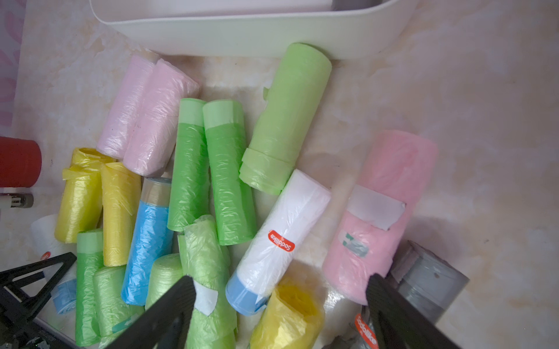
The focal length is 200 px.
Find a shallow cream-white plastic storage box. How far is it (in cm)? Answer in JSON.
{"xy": [350, 34], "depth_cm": 16.1}
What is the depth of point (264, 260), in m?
0.190
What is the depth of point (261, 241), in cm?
19.4
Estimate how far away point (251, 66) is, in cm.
25.0
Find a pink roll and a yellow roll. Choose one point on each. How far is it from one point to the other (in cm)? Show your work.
Pink roll: at (393, 181), depth: about 15.0 cm
Yellow roll: at (119, 179), depth: about 25.9 cm
Difference in the image plane: about 29.8 cm
Depth difference = 25.9 - 15.0 = 10.9 cm
Straight-line distance = sqrt(difference in the image plane^2 + depth difference^2) = sqrt(29.8^2 + 10.9^2) = 31.7 cm
